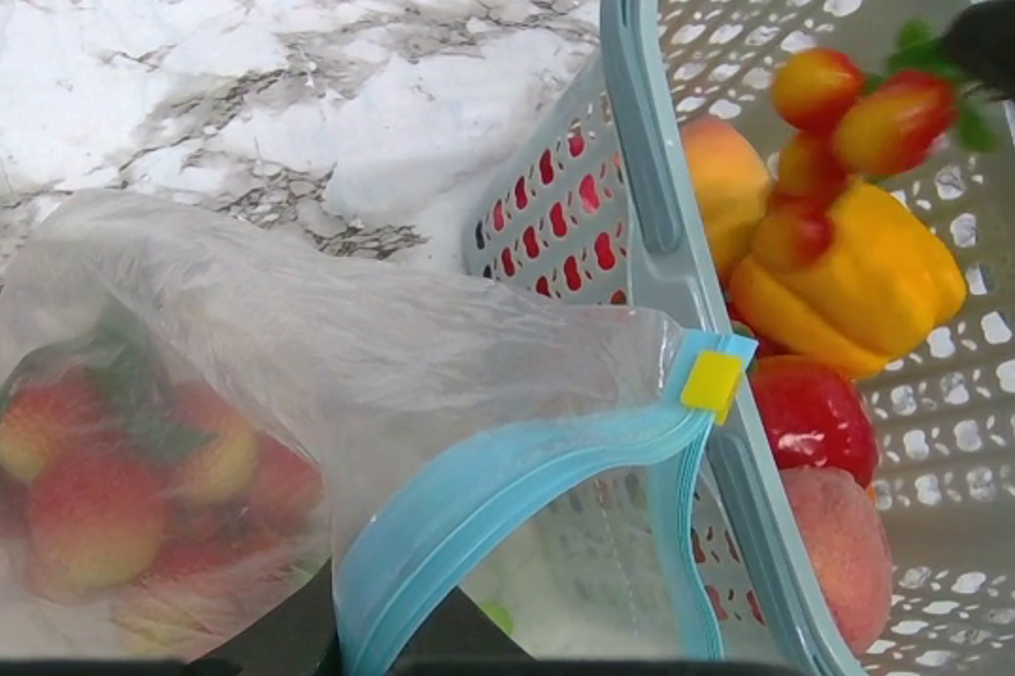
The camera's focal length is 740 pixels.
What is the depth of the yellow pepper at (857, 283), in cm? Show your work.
Physical span ≈ 7.7 cm
Opposite edges: (774, 339), (933, 234)
Span in pixels = √((933 - 774)² + (339 - 234)²) = 191 px
Distance from the camera = focal length · physical span / span in pixels = 740 · 7.7 / 191 = 29.8 cm
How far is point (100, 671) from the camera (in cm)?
3.3
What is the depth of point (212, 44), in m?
0.349
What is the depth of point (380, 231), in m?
0.369
